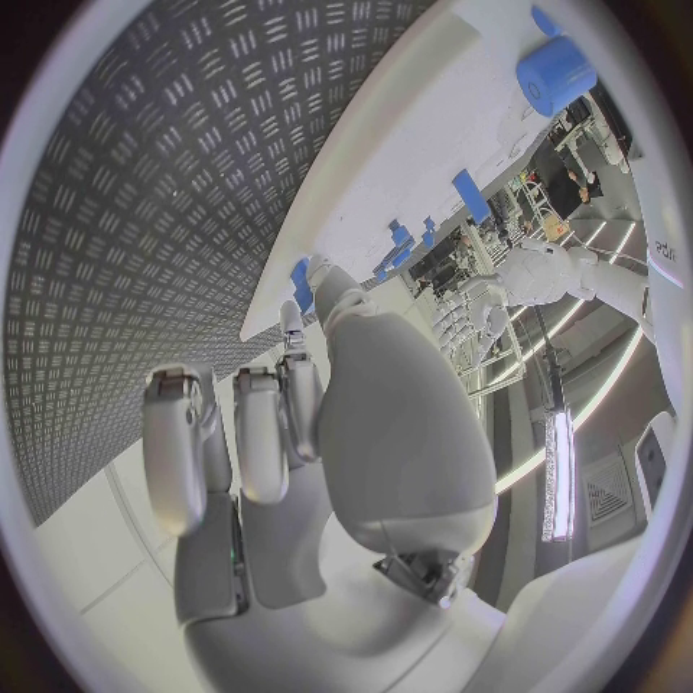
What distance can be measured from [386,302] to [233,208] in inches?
53.03

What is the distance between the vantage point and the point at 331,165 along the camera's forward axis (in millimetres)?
66

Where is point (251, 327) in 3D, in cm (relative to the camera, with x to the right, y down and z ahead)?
(-7.8, -1.3, 16.3)

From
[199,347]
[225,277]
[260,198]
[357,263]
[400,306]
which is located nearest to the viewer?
[260,198]

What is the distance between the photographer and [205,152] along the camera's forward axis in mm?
37

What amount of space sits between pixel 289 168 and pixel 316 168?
0.01 m

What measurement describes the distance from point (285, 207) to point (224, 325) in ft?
0.29

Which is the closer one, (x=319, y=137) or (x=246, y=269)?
(x=319, y=137)

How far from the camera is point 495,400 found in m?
2.56

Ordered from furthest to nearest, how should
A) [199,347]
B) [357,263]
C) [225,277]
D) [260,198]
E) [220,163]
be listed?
[357,263], [199,347], [225,277], [260,198], [220,163]

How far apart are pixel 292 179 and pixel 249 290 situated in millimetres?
68

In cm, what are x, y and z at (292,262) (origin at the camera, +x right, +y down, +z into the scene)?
(-3.0, -4.3, 11.8)

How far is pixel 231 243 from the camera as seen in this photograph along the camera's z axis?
0.07 metres

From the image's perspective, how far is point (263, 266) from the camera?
0.11 metres

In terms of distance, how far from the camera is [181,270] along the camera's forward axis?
63mm

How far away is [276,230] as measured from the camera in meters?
0.09

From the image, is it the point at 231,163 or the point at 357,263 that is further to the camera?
the point at 357,263

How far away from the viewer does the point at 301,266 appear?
12.2 centimetres

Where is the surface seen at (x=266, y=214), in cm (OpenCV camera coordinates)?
(-3.2, -4.7, 7.6)

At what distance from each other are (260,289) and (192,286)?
0.05 metres

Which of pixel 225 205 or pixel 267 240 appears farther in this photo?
pixel 267 240

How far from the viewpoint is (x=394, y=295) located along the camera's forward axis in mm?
1326

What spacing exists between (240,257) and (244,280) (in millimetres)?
20
